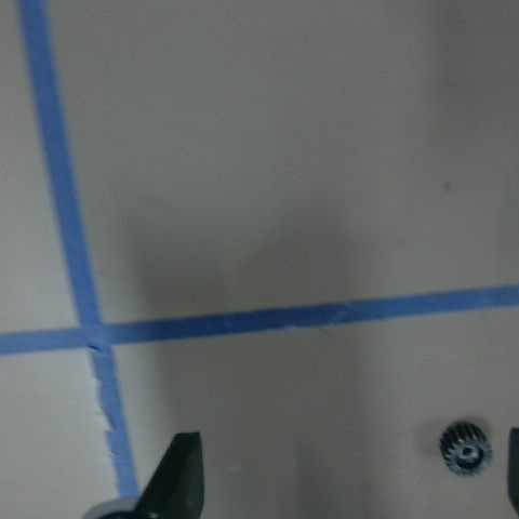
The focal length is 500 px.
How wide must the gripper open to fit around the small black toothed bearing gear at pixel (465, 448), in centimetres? 2.0 centimetres
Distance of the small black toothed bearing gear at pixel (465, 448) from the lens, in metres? 0.222 metres
